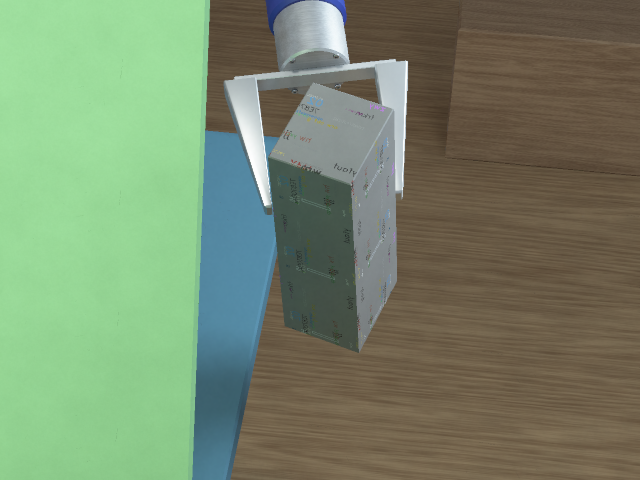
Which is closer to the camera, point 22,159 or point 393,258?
point 22,159

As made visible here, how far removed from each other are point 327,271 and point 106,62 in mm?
529

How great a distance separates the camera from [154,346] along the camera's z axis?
1039 mm

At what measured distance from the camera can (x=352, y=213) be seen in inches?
54.91

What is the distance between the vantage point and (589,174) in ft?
11.943

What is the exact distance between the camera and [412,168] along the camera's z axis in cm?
361.8

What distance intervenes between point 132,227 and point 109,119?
0.060 metres

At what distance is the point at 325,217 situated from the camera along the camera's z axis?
4.637ft

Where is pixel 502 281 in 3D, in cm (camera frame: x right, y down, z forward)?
(29.8, 6.8, 329.6)

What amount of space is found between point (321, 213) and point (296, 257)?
70 mm

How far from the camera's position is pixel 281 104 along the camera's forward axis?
380.9 centimetres

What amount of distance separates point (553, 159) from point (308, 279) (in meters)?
2.201

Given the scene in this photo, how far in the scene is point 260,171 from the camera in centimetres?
150.4

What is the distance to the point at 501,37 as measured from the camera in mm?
3530

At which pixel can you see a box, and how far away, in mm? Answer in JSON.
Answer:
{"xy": [335, 215], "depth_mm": 1406}

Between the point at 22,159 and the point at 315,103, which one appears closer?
the point at 22,159

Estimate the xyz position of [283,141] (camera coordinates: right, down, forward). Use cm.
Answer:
(-2.5, -6.8, 139.3)

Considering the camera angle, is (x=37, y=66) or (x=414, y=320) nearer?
(x=37, y=66)
